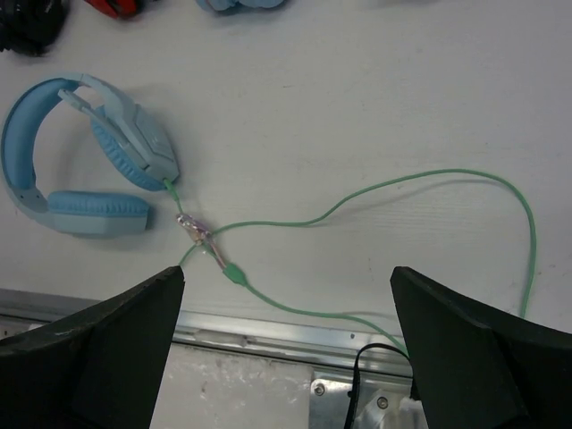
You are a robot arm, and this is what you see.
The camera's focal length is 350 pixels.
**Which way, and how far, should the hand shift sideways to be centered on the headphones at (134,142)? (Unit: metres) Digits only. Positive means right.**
-0.167

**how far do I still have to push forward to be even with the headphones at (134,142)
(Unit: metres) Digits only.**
0.237

